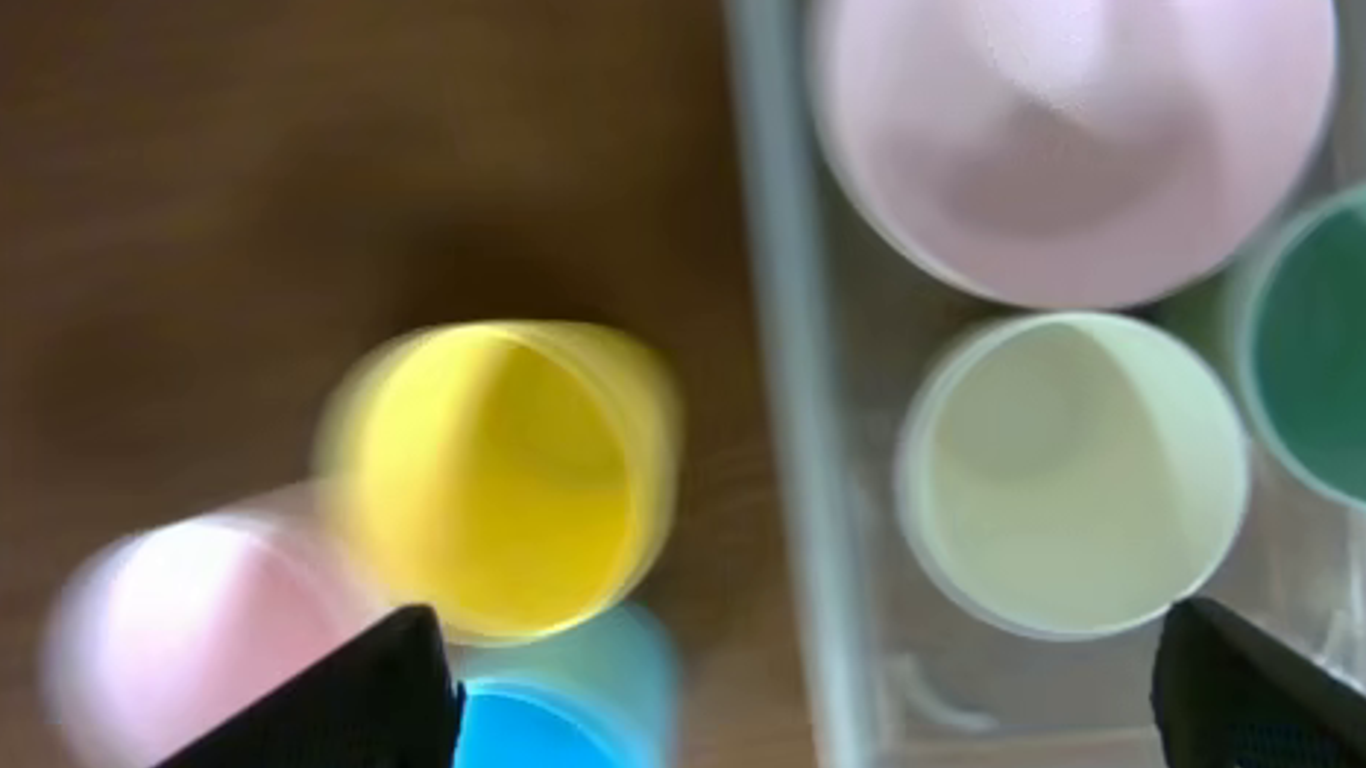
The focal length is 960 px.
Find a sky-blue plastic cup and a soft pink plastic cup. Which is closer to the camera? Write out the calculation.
Sky-blue plastic cup: pixel (567, 725), depth ≈ 23.4 cm
Soft pink plastic cup: pixel (1068, 63), depth ≈ 27.0 cm
Comparison: 23.4 < 27.0
Answer: sky-blue plastic cup
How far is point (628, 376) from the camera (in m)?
0.26
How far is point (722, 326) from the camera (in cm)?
30.4
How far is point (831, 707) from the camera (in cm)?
31.8
